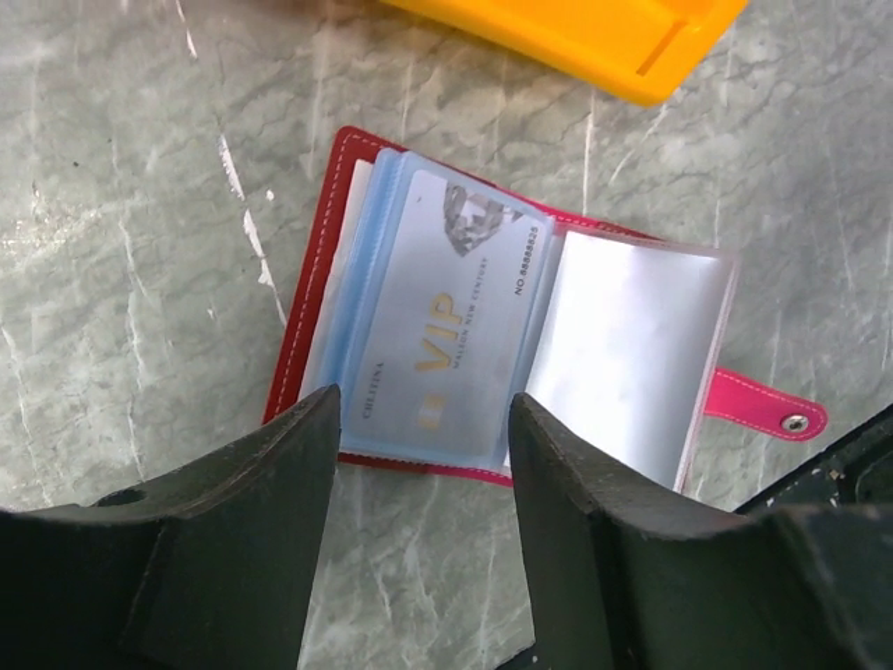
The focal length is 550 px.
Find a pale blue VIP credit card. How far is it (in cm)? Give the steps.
Location: (433, 377)
Endpoints: (412, 459), (462, 175)
Apparent size = sqrt((462 - 412)^2 + (459 - 175)^2) = 288 px
True size ≈ 9.5 cm
Depth = focal length * true size / apparent size = 550 * 9.5 / 288 = 18.1 cm
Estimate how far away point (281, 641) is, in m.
0.100
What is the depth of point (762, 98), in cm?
25.2
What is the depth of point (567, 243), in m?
0.199
